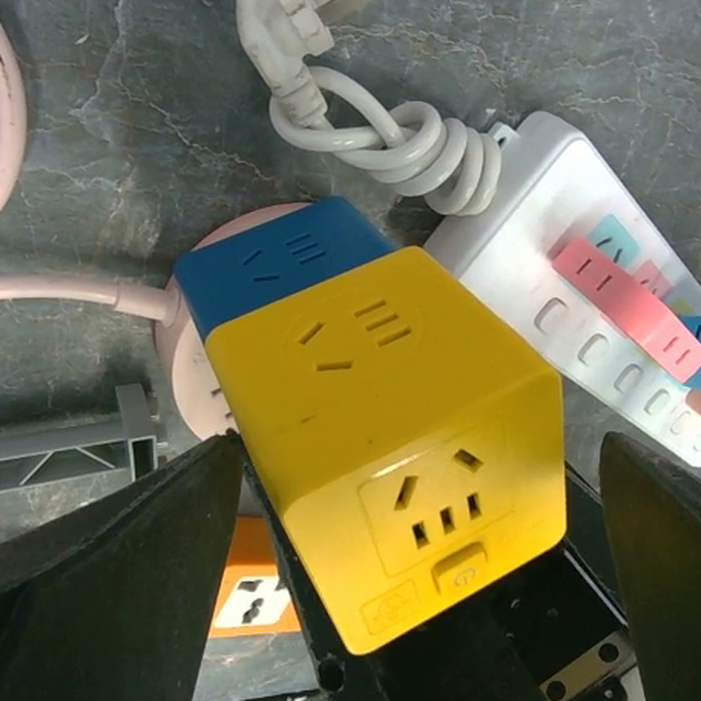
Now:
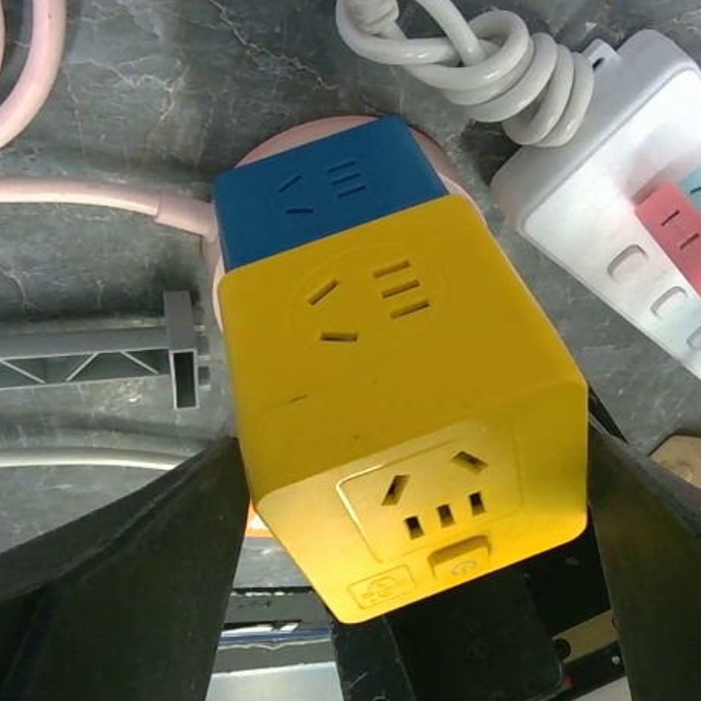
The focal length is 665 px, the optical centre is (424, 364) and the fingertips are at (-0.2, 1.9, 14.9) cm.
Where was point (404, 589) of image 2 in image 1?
[410, 609]
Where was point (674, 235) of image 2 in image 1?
[590, 280]
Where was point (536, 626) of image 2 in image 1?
[524, 677]
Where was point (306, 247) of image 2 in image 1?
[285, 300]
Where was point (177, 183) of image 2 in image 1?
[127, 276]
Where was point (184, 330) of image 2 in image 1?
[141, 420]
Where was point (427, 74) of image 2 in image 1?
[356, 158]
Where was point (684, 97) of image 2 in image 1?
[579, 162]
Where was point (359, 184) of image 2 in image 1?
[319, 252]
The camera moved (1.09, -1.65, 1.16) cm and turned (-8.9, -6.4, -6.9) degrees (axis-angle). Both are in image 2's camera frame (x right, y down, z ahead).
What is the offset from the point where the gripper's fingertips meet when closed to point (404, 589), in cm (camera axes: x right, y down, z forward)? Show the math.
Match in image 1: (410, 609)
Lens distortion: small
Without the rotation = (410, 609) rotated by (8.9, 6.4, 6.9) degrees = (461, 499)
Disparity in y = 499 - 589 = -90 px
Pixels from centre = 499 - 364 = 135 px
Depth = (focal length * move down - pixels from centre * move ahead) / disparity = (665 * (-1.65) - 135 * 1.16) / (-90) = (-1097.25 - 156.6) / (-90) = -1253.85 / (-90) = 13.9 cm
Right of the camera = (x - centre x) * depth / focal length = (404 - 424) * 13.9 / 665 = -0.4 cm
Down from the camera = (y - centre y) * depth / focal length = (589 - 364) * 13.9 / 665 = 4.7 cm
From the fingertips = (right, down, depth) - fingertips = (-0.4, 4.7, 13.9) - (-0.2, 1.9, 14.9) = (-0.2, 2.8, -1.0) cm
Would the fingertips close on that exact spot? maybe
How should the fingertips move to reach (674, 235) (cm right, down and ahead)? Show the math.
Match in image 1: (590, 280)
Lens distortion: small
Without the rotation = (590, 280) rotated by (8.9, 6.4, 6.9) degrees = (694, 194)
Disparity in y = 194 - 235 = -41 px
Pixels from centre = 194 - 364 = -170 px
Depth = (focal length * move down - pixels from centre * move ahead) / disparity = (665 * (-1.65) - (-170) * 1.16) / (-41) = (-1097.25 - (-197.2)) / (-41) = -900.05 / (-41) = 22.0 cm
Right of the camera = (x - centre x) * depth / focal length = (674 - 424) * 22.0 / 665 = 8.3 cm
Down from the camera = (y - centre y) * depth / focal length = (235 - 364) * 22.0 / 665 = -4.3 cm
From the fingertips = (right, down, depth) - fingertips = (8.3, -4.3, 22.0) - (-0.2, 1.9, 14.9) = (8.5, -6.2, 7.1) cm
Would the fingertips close on that exact spot? no
